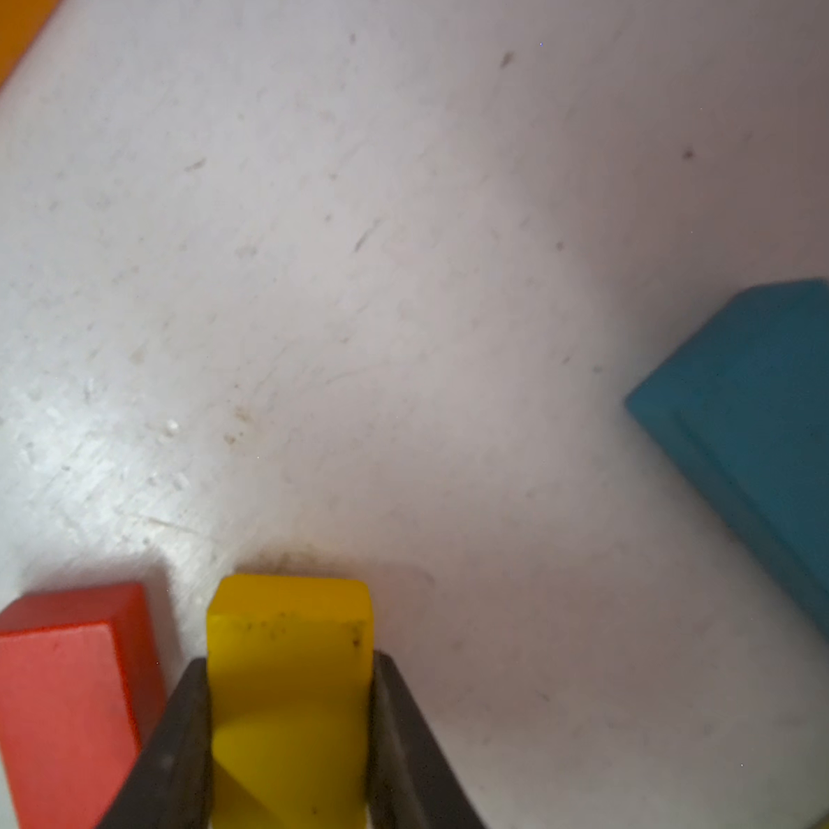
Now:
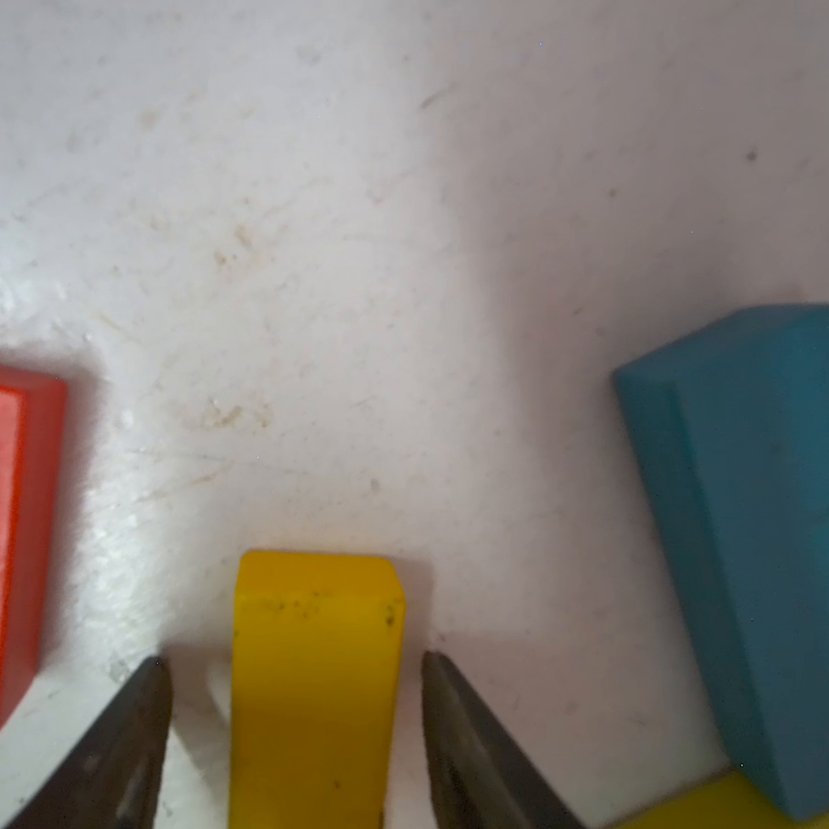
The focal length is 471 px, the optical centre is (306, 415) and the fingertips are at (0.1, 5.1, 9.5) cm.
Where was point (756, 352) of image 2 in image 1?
[756, 352]
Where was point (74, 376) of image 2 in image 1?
[146, 574]
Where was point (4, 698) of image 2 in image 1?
out of view
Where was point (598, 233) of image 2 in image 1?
[561, 284]
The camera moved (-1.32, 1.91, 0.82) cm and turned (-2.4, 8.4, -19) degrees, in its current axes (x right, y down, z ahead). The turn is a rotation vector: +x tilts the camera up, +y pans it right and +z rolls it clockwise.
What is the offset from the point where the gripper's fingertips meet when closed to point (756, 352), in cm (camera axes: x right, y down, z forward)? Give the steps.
Match in image 1: (756, 352)
Lens distortion: small
Corrected for the turn = (756, 352) rotated by (2.4, -8.4, 19) degrees = (640, 463)
Parallax in x = 640 - 756 = -116 px
Pixels from centre = 640 - 306 = 334 px
Depth = (focal length * move right - pixels from centre * move ahead) / parallax = (471 * (-1.32) - 334 * 0.82) / (-116) = (-621.72 - 273.88) / (-116) = -895.6 / (-116) = 7.7 cm
Right of the camera = (x - centre x) * depth / focal length = (756 - 306) * 7.7 / 471 = 7.4 cm
Down from the camera = (y - centre y) * depth / focal length = (352 - 415) * 7.7 / 471 = -1.0 cm
From the fingertips = (right, down, depth) - fingertips = (7.4, -1.0, 7.7) - (0.1, 5.1, 9.5) = (7.3, -6.1, -1.8) cm
Between the fingers? no
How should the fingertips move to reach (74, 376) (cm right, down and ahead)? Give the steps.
Match in image 1: (146, 574)
Lens distortion: small, but non-square pixels can throw off triangulation
Depth: about 8.6 cm
Right of the camera = (x - centre x) * depth / focal length = (74 - 306) * 8.6 / 471 = -4.2 cm
Down from the camera = (y - centre y) * depth / focal length = (376 - 415) * 8.6 / 471 = -0.7 cm
From the fingertips = (right, down, depth) - fingertips = (-4.2, -0.7, 8.6) - (0.1, 5.1, 9.5) = (-4.3, -5.8, -0.9) cm
Between the fingers? no
